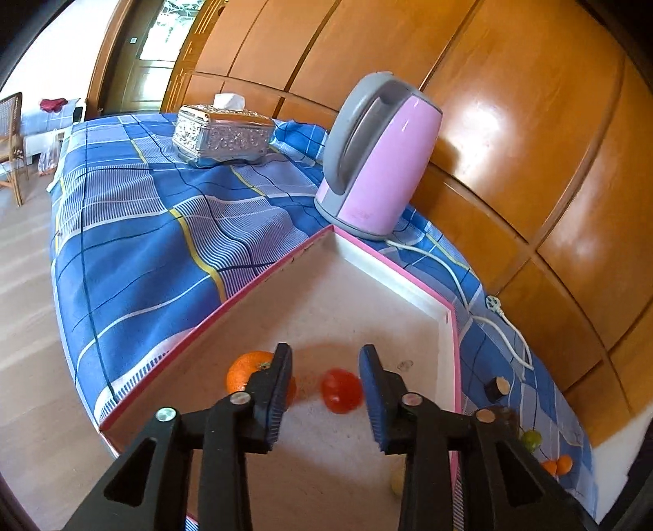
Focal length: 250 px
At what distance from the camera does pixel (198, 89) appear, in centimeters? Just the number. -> 79.6
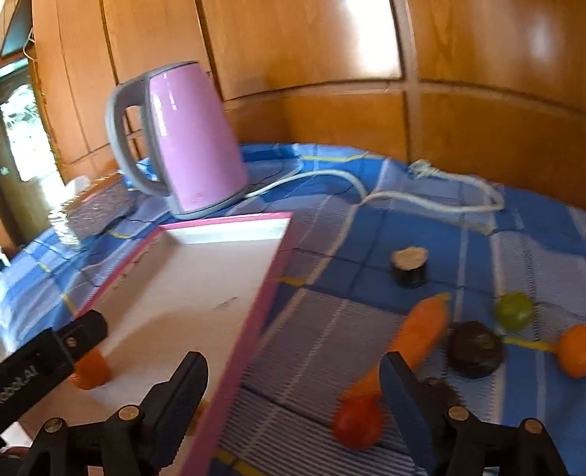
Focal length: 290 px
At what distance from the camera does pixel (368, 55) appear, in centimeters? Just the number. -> 39.3
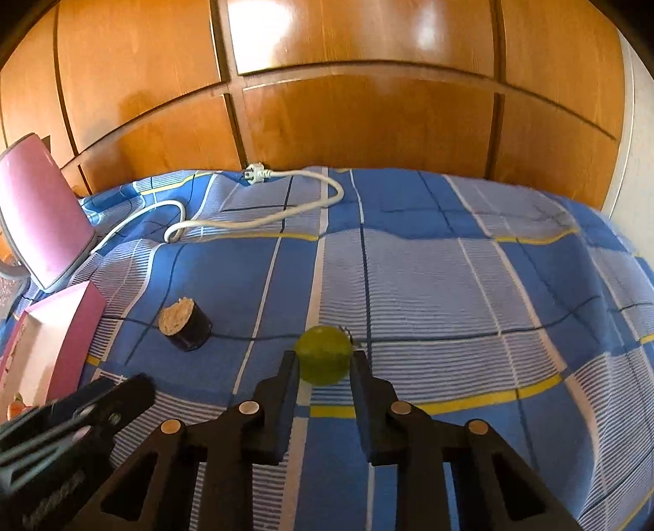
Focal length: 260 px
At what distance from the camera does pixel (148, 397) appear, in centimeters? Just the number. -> 10.0
